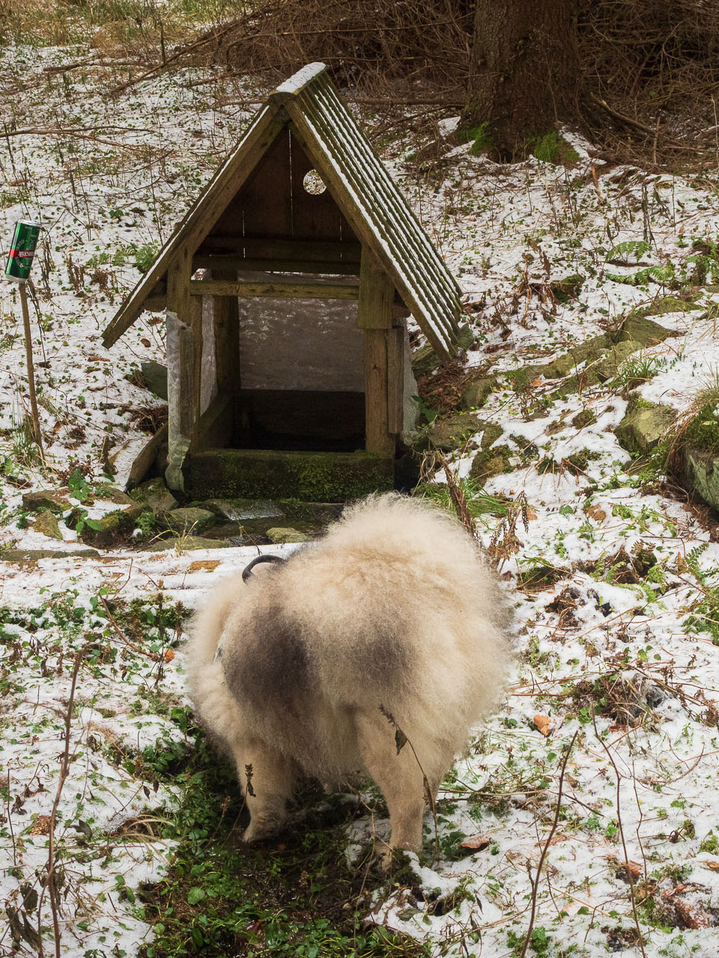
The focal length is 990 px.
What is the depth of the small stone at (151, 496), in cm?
710.9
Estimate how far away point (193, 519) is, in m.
6.71
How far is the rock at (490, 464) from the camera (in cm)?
693.4
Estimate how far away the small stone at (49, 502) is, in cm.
653.9
